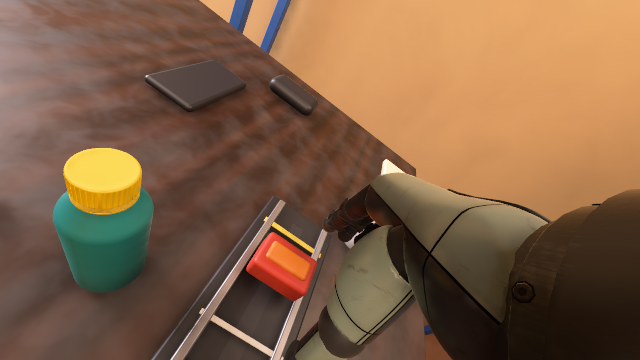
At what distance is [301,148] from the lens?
0.396 metres

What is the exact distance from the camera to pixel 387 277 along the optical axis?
8.1 cm

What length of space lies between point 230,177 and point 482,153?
967mm

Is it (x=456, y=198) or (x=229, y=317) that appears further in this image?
(x=229, y=317)

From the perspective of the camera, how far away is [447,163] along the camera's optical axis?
3.170ft

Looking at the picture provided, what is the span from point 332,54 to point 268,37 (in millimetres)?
239

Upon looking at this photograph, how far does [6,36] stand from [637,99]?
134.1 centimetres

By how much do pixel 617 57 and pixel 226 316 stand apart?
1117mm

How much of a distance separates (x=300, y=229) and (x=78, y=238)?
0.188 m

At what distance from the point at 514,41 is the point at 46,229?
1.045m

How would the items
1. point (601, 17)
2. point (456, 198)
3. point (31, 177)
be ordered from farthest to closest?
point (601, 17) > point (31, 177) > point (456, 198)

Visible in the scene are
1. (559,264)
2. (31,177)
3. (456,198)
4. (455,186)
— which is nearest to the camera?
(559,264)

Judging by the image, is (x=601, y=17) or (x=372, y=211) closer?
(x=372, y=211)

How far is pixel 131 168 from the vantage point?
11.1 cm

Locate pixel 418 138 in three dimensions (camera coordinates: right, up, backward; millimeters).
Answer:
(396, 167, -945)

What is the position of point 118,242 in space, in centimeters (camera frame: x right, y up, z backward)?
(-10.4, -3.2, -12.1)

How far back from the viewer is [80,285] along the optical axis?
15.6 centimetres

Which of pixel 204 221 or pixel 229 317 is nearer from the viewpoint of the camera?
pixel 229 317

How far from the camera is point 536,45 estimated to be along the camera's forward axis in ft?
2.272

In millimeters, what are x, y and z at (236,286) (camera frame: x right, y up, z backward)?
(-71, -91, -200)

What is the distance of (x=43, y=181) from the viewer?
0.608 feet

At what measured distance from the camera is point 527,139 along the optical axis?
834mm

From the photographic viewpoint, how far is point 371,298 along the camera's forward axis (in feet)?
0.274
